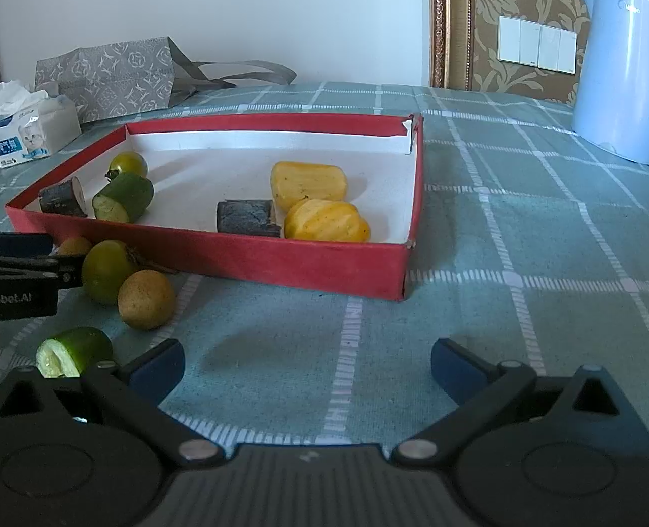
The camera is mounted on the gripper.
Out of the spot at pixel (394, 414) and the spot at pixel (508, 130), which one is the farther away?
=> the spot at pixel (508, 130)
In this picture, how far from the camera is the spot at pixel (393, 302) (centimeters)? No need to be exact.
=> 19 cm
the depth at the spot at pixel (235, 153) (centimeters)? No need to be exact.
=> 34 cm
How far away from the viewer does the spot at pixel (266, 118) sit (centimeters)? No need to be exact.
=> 34 cm
Compute the norm of the vector from the spot at pixel (556, 304) to the spot at pixel (393, 302). Report lengths in centimeters. No need to be exact.
=> 10 cm
Which has the larger depth value, the spot at pixel (556, 304) or the spot at pixel (226, 101)?
=> the spot at pixel (226, 101)
